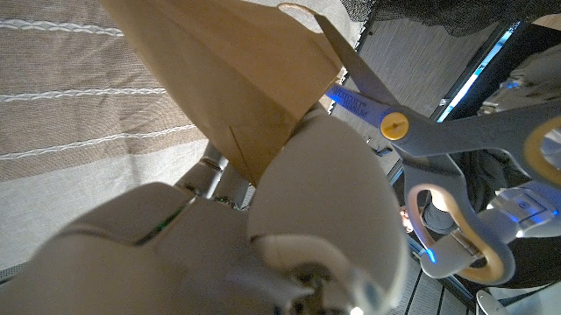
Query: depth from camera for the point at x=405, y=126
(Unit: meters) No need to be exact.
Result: 0.11 meters
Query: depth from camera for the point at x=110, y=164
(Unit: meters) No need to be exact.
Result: 0.51 meters
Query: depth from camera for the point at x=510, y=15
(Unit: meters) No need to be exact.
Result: 0.30 meters
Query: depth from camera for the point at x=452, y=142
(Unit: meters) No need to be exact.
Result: 0.11 meters
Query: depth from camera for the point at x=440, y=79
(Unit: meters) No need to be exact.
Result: 1.49 meters
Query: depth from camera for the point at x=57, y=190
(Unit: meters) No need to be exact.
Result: 0.46 meters
